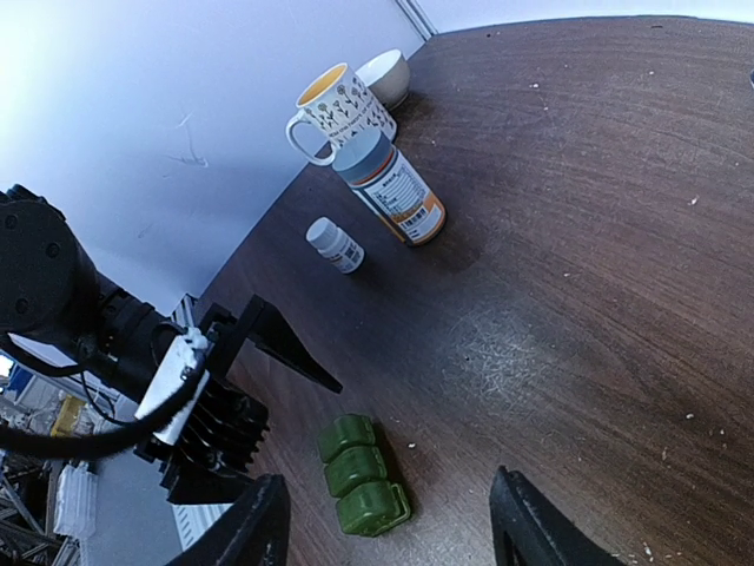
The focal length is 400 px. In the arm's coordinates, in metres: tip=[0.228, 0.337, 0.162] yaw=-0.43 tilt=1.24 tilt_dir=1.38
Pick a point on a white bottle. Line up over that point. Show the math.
White bottle: pixel (336, 247)
Spot straight below the gripper: (543, 527)
Offset right in the picture ≈ -0.131 m
Offset up in the picture ≈ 0.270 m
Picture right, in the arm's axes = (cos(yaw), sin(yaw)) = (cos(-0.43), sin(-0.43)) = (0.909, -0.417)
Picture up, in the arm's axes = (-sin(yaw), cos(yaw)) = (0.417, 0.909)
Move = offset right * picture right + offset up * picture up = -0.131 * (0.909, -0.417) + 0.270 * (0.417, 0.909) = (-0.006, 0.300) m
Target = tip + move = (0.228, 0.337) + (-0.006, 0.300) = (0.222, 0.637) m
Distance to move = sqrt((-0.006)^2 + 0.300^2) = 0.300 m
Lined up before moving (within 0.02 m)? 0.300 >= 0.02, so no
